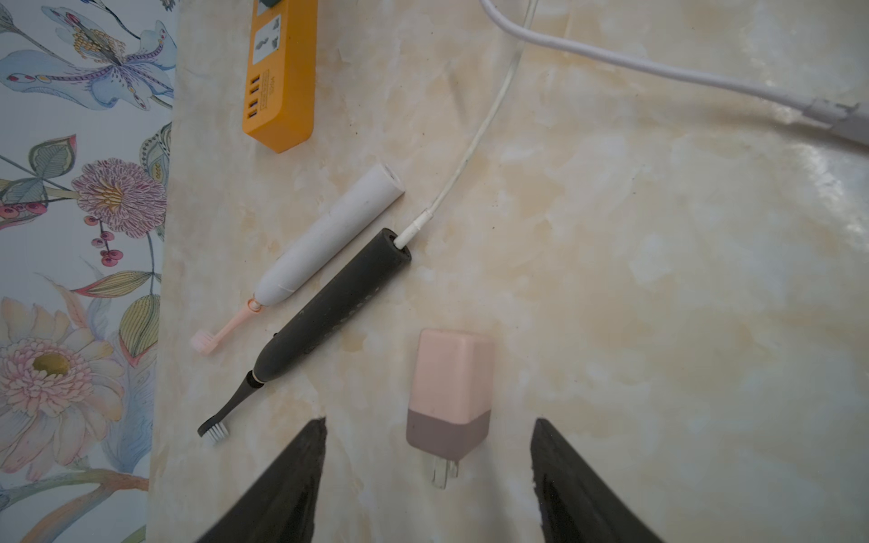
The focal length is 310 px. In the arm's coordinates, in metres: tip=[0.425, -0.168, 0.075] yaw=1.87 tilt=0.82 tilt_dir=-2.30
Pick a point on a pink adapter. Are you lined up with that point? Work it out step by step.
Pink adapter: at (449, 390)
Where the gripper would land if lowered vertically: (464, 416)
Offset right in the image ≈ -0.006 m
Offset up in the image ≈ 0.009 m
Image right, in the arm's axes = (cos(yaw), sin(yaw)) = (cos(1.87), sin(1.87)) = (-0.295, 0.956)
Image up, in the arm's axes = (-sin(yaw), cos(yaw)) = (-0.956, -0.295)
Move = offset right * image right + offset up * image up = -0.006 * (-0.295, 0.956) + 0.009 * (-0.956, -0.295) = (-0.007, -0.008) m
Target = tip + move = (0.425, -0.168) + (-0.007, -0.008) = (0.418, -0.176) m
Distance to move = sqrt((-0.007)^2 + (-0.008)^2) = 0.011 m
Lined up (within 0.02 m)? 0.011 < 0.02, so yes
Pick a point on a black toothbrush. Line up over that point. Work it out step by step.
Black toothbrush: at (336, 300)
Where the gripper would land if lowered vertically: (464, 416)
Offset right in the image ≈ -0.088 m
Offset up in the image ≈ 0.048 m
Image right, in the arm's axes = (cos(yaw), sin(yaw)) = (cos(1.87), sin(1.87)) = (-0.295, 0.956)
Image up, in the arm's axes = (-sin(yaw), cos(yaw)) = (-0.956, -0.295)
Move = offset right * image right + offset up * image up = -0.088 * (-0.295, 0.956) + 0.048 * (-0.956, -0.295) = (-0.020, -0.098) m
Target = tip + move = (0.425, -0.168) + (-0.020, -0.098) = (0.405, -0.266) m
Distance to move = sqrt((-0.020)^2 + (-0.098)^2) = 0.100 m
Lined up to begin with (within 0.02 m)? 0.100 >= 0.02, so no
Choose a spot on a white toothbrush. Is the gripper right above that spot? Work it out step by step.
White toothbrush: at (329, 239)
Where the gripper would land if lowered vertically: (464, 416)
Offset right in the image ≈ -0.100 m
Offset up in the image ≈ 0.085 m
Image right, in the arm's axes = (cos(yaw), sin(yaw)) = (cos(1.87), sin(1.87)) = (-0.295, 0.956)
Image up, in the arm's axes = (-sin(yaw), cos(yaw)) = (-0.956, -0.295)
Move = offset right * image right + offset up * image up = -0.100 * (-0.295, 0.956) + 0.085 * (-0.956, -0.295) = (-0.052, -0.121) m
Target = tip + move = (0.425, -0.168) + (-0.052, -0.121) = (0.373, -0.289) m
Distance to move = sqrt((-0.052)^2 + (-0.121)^2) = 0.132 m
Lined up (within 0.02 m)? 0.132 >= 0.02, so no
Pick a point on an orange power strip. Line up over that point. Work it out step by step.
Orange power strip: at (280, 70)
Where the gripper would land if lowered vertically: (464, 416)
Offset right in the image ≈ -0.150 m
Offset up in the image ≈ 0.218 m
Image right, in the arm's axes = (cos(yaw), sin(yaw)) = (cos(1.87), sin(1.87)) = (-0.295, 0.956)
Image up, in the arm's axes = (-sin(yaw), cos(yaw)) = (-0.956, -0.295)
Move = offset right * image right + offset up * image up = -0.150 * (-0.295, 0.956) + 0.218 * (-0.956, -0.295) = (-0.164, -0.208) m
Target = tip + move = (0.425, -0.168) + (-0.164, -0.208) = (0.261, -0.376) m
Distance to move = sqrt((-0.164)^2 + (-0.208)^2) = 0.265 m
Lined up to begin with (within 0.02 m)? 0.265 >= 0.02, so no
